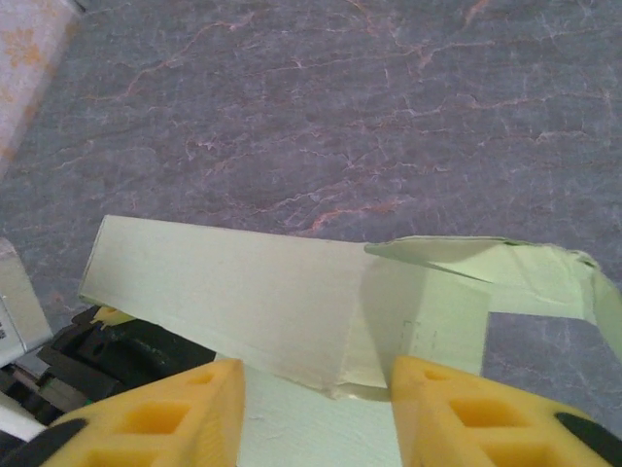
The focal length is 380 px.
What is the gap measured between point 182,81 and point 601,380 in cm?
51.8

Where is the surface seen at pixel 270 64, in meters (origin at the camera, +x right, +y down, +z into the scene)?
(-0.052, -0.193, 0.442)

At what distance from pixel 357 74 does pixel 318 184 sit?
13.0 cm

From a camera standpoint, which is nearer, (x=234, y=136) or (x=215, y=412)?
(x=215, y=412)

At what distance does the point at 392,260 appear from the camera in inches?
3.93

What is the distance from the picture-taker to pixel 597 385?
279 millimetres

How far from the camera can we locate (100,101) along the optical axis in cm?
50.0

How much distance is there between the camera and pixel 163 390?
73mm

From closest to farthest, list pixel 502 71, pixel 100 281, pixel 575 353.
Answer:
pixel 100 281
pixel 575 353
pixel 502 71

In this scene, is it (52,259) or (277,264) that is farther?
(52,259)

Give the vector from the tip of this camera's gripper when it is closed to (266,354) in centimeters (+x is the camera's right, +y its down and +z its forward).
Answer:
(-1.4, 0.0, 1.4)

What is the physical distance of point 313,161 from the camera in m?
0.392

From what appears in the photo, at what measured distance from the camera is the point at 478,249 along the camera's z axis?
9.8cm

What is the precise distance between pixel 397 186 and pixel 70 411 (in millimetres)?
299

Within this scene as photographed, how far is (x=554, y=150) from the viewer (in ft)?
1.092

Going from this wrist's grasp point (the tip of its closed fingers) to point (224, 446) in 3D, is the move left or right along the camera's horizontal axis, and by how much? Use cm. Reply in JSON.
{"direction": "left", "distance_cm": 1.9}

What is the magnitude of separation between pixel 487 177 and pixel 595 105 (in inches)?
4.45

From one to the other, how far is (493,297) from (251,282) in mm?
71

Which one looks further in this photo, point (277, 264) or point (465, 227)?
point (465, 227)

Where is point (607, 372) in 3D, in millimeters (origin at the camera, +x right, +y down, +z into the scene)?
(217, 105, 279)

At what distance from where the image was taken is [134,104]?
482mm

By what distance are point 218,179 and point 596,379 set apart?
382 millimetres

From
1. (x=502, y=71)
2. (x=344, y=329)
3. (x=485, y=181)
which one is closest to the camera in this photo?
(x=344, y=329)

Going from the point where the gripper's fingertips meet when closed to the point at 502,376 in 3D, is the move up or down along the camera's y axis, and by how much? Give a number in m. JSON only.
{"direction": "down", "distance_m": 0.079}

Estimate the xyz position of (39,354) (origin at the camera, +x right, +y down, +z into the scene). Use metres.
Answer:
(-0.127, 0.057, 0.174)

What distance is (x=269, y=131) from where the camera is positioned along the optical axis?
0.416 meters

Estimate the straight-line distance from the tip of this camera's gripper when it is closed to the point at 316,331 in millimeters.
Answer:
11
